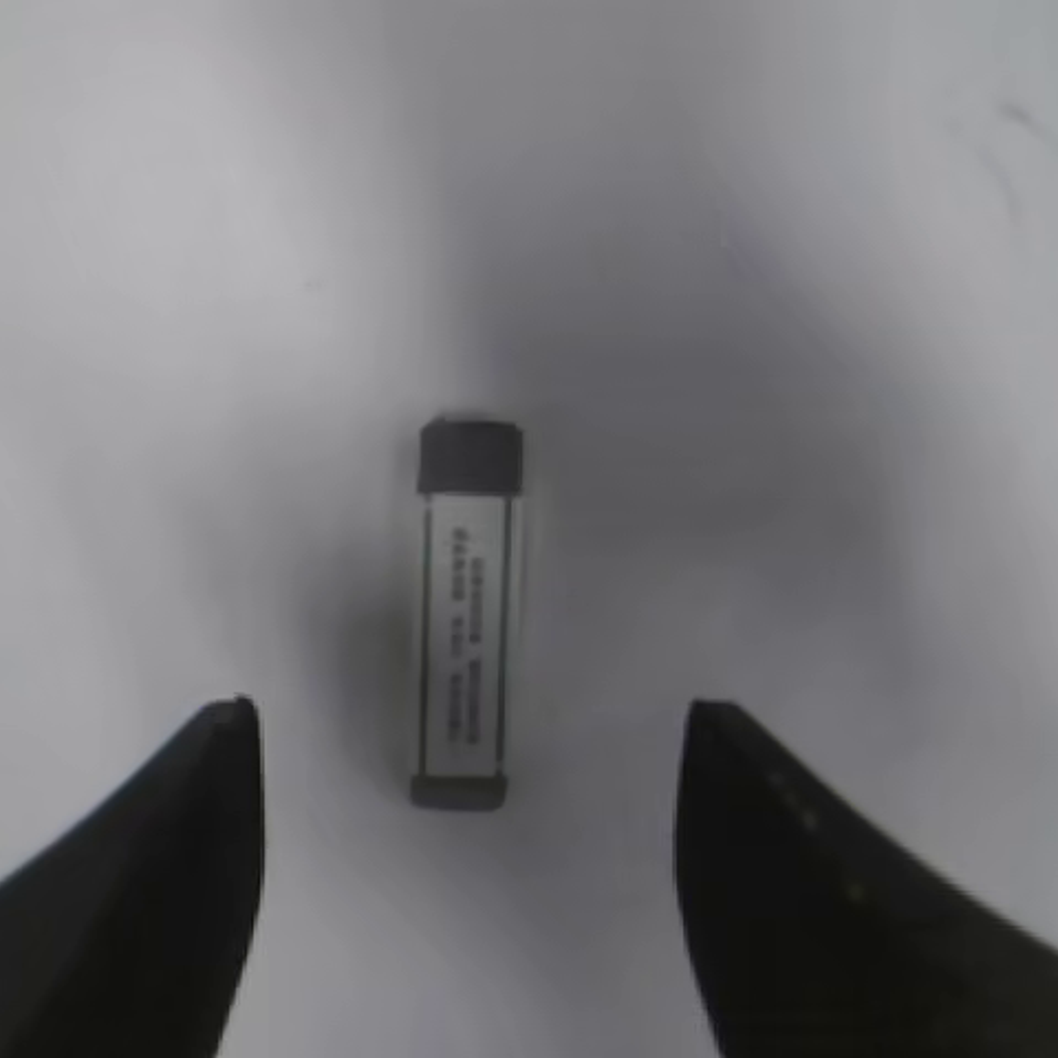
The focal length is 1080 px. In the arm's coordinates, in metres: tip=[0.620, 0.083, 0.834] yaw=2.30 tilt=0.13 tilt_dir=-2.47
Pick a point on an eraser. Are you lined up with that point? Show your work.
Eraser: at (472, 607)
Going straight down, the gripper lands at: (463, 651)
Gap right in the image ≈ 0.002 m
Gap up in the image ≈ 0.008 m
Image right, in the arm's axes = (cos(yaw), sin(yaw)) = (cos(2.30), sin(2.30)) = (-0.666, 0.746)
Image up, in the arm's axes = (-sin(yaw), cos(yaw)) = (-0.746, -0.666)
Move = gap right * image right + gap up * image up = 0.002 * (-0.666, 0.746) + 0.008 * (-0.746, -0.666) = (-0.007, -0.004) m
New position = tip + move = (0.620, 0.083) + (-0.007, -0.004) = (0.613, 0.079) m
Length of the move = sqrt((-0.007)^2 + (-0.004)^2) = 0.008 m
Lined up (within 0.02 m)? 0.008 < 0.02, so yes
